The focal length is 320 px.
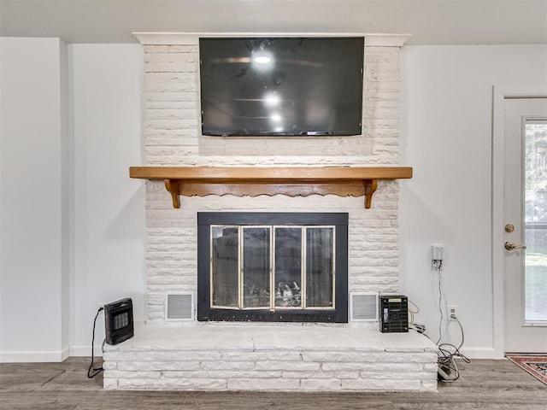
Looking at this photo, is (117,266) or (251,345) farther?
(117,266)

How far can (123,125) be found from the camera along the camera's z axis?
8.11 feet

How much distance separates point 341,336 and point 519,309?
147 centimetres

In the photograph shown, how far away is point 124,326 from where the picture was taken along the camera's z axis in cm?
213

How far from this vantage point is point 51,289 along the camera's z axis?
2404 millimetres

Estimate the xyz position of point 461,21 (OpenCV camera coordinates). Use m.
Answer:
(1.23, -1.20, 2.12)

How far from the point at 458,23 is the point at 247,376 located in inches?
105

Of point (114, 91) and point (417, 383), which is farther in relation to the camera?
point (114, 91)

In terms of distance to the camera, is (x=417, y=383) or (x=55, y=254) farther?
(x=55, y=254)

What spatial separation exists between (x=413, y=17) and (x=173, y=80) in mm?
1687

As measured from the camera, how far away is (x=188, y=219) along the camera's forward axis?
2.44 metres

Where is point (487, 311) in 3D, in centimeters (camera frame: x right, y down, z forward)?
(162, 81, 246)

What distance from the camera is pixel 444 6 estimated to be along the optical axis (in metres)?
1.97

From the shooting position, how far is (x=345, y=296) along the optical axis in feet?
7.84

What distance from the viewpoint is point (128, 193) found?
248cm

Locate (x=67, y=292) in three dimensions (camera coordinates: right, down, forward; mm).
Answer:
(-1563, 663, 2459)

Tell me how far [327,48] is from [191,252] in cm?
176

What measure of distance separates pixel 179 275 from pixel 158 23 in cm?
177

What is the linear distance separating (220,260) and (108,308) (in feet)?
2.58

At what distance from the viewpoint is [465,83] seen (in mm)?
2461

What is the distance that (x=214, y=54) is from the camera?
2.27 metres
